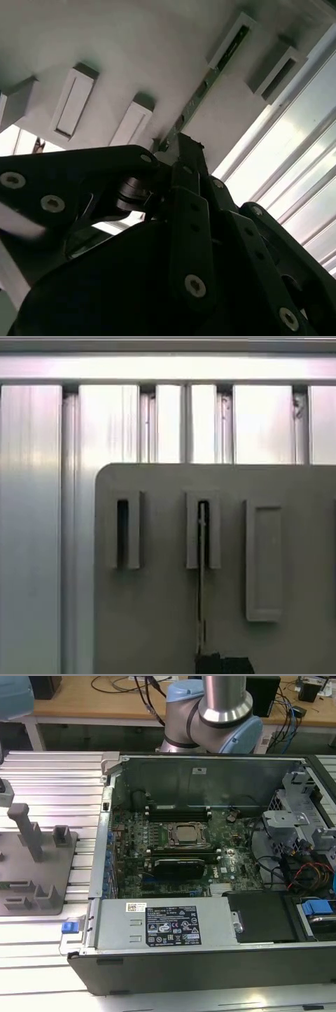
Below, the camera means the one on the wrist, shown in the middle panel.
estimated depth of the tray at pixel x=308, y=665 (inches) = 9
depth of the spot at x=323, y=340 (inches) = 9
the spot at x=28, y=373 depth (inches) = 9
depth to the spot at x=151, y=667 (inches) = 9
